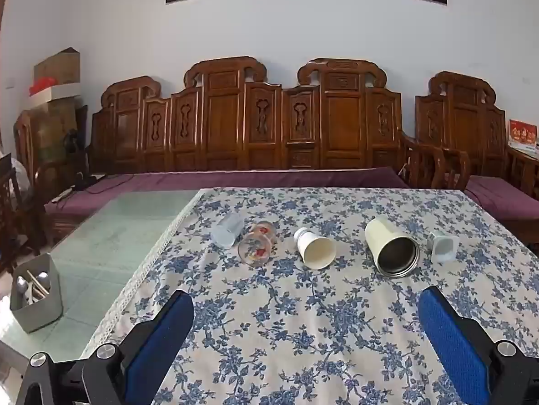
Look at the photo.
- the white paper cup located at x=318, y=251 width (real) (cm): 9
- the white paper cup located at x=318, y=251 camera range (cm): 56
